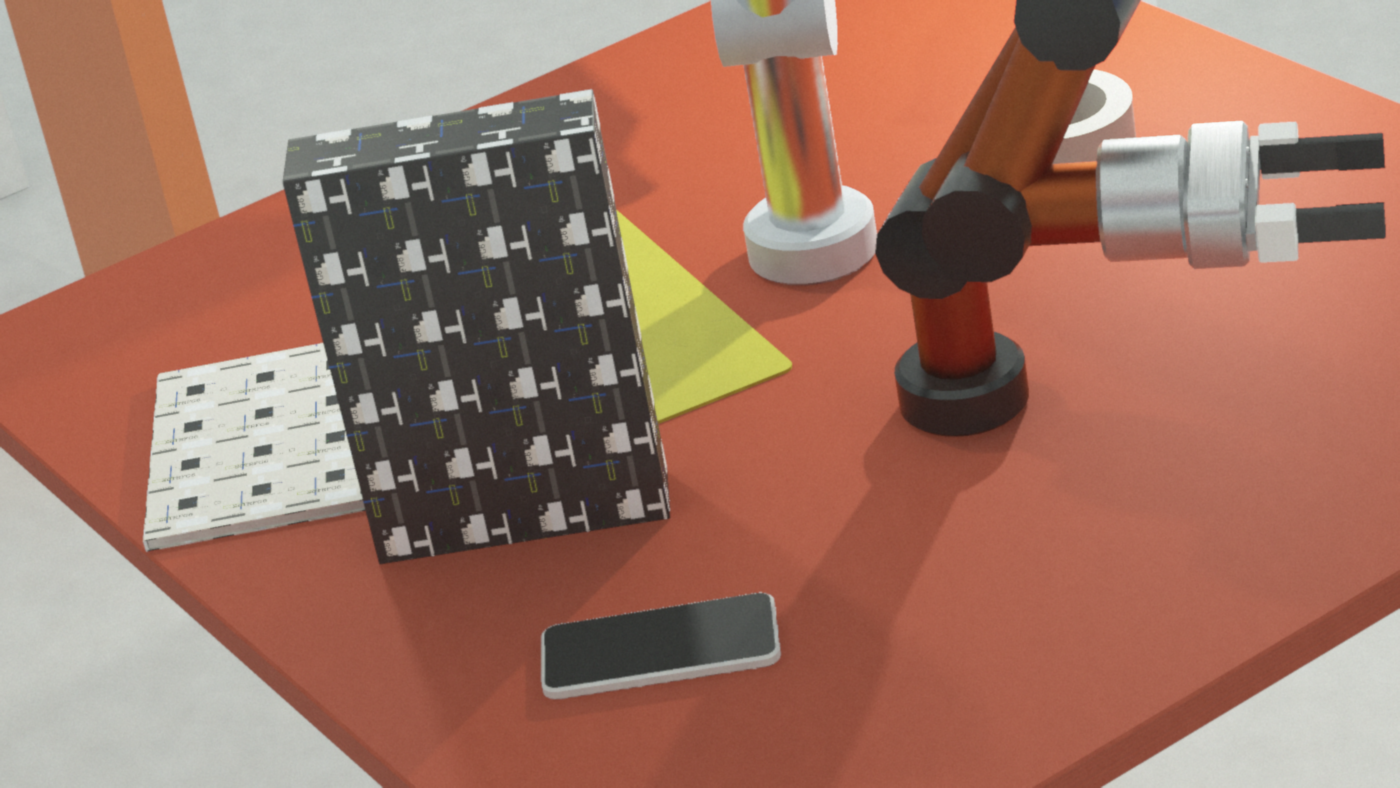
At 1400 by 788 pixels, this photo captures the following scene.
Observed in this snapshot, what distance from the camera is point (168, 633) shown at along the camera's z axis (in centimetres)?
371.3

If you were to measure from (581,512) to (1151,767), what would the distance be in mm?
1250

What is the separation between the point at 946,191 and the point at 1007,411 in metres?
0.199

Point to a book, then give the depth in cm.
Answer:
(247, 449), 228.3 cm

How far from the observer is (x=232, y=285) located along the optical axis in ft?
8.233

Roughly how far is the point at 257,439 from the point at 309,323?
170mm

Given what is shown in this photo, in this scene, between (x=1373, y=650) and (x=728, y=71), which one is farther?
(x=1373, y=650)

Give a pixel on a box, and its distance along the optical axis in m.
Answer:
[479,326], 2.064 m

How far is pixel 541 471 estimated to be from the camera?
2120 millimetres

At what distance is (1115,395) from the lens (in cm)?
218.4

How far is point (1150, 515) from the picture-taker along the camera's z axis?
6.761 feet

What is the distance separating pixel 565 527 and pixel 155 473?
31.5cm

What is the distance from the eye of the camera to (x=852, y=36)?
8.873 feet

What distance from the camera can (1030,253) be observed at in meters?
2.359

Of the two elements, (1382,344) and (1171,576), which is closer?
(1171,576)

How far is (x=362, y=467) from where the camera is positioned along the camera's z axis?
83.17 inches

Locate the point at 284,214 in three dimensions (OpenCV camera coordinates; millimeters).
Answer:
(-322, -139, 2596)

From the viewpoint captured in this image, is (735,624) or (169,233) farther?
(169,233)

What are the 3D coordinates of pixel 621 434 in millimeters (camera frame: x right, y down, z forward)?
(-49, 25, 2108)
